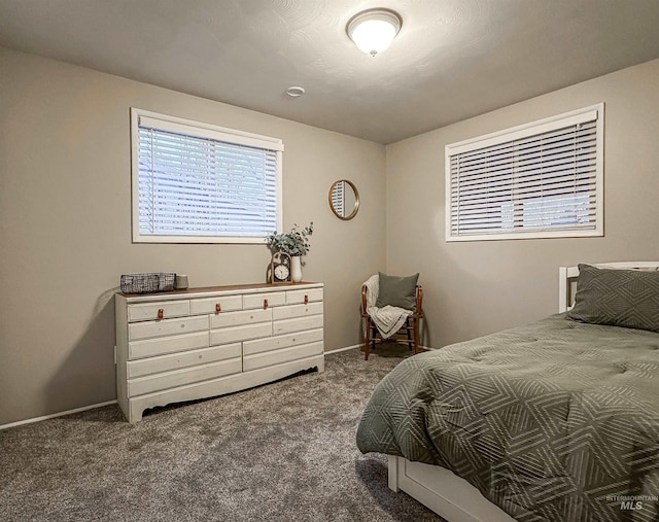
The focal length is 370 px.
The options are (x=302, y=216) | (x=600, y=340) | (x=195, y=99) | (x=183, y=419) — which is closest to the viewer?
(x=600, y=340)

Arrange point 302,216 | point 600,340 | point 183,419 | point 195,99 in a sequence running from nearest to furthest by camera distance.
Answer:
1. point 600,340
2. point 183,419
3. point 195,99
4. point 302,216

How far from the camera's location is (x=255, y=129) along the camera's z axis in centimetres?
361

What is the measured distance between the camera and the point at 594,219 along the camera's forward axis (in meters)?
3.03

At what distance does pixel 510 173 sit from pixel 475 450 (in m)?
3.01

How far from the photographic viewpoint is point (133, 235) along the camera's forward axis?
293cm

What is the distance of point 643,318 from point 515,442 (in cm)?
158

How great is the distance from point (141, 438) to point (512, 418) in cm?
214

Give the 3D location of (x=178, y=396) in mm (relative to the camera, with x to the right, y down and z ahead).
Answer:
(-1115, 1005, 2705)

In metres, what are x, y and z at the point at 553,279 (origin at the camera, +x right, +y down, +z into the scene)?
(1.99, 0.16, 3.24)

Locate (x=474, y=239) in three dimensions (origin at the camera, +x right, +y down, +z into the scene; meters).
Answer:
(1.52, -0.23, 3.83)

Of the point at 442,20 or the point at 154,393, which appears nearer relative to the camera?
the point at 442,20

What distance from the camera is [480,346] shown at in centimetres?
183

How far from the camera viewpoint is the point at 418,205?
436cm

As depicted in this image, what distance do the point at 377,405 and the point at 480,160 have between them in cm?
304

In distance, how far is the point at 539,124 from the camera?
329cm

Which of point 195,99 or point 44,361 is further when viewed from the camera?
point 195,99

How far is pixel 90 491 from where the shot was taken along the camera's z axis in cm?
175

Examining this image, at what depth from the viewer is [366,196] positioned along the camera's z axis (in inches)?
178

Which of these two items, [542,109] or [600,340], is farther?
[542,109]

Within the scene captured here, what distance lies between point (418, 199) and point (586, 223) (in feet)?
5.71

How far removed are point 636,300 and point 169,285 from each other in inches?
125

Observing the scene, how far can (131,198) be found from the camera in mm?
2922
